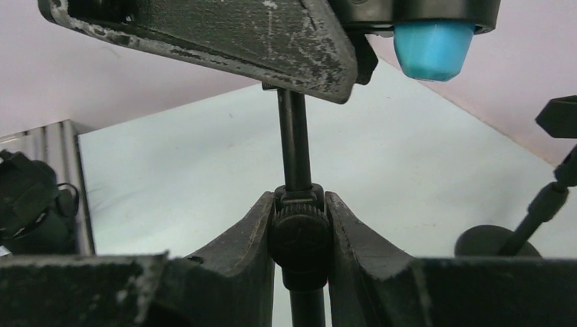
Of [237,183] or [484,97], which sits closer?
[237,183]

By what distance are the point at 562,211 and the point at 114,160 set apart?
728 mm

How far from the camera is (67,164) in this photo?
575mm

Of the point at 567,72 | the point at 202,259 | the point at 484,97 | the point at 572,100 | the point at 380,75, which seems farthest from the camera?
the point at 380,75

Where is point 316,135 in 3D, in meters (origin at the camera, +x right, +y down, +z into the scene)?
(0.053, -0.053, 0.619)

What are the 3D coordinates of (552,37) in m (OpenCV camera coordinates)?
(0.427, -0.203, 0.510)

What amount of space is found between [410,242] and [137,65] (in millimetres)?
602

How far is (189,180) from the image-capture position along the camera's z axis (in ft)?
1.788

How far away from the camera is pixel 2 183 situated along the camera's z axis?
1.157 ft

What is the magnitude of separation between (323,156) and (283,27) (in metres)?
0.496

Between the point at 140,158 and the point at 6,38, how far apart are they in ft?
0.923

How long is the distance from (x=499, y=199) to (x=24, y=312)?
1.927ft

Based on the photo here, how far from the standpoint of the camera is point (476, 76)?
0.650m

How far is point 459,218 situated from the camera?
1.558ft

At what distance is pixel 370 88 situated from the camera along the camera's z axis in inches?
29.02

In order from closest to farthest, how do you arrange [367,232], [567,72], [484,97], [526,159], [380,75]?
1. [367,232]
2. [567,72]
3. [526,159]
4. [484,97]
5. [380,75]

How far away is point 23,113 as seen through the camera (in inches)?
24.80

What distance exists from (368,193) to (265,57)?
450mm

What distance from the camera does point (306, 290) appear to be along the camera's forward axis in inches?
4.61

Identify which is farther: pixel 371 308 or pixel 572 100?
pixel 572 100

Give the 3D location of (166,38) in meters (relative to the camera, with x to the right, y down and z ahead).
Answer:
(-0.034, -0.035, 0.094)

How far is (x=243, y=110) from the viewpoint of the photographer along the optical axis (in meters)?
0.681

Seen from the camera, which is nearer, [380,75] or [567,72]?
[567,72]
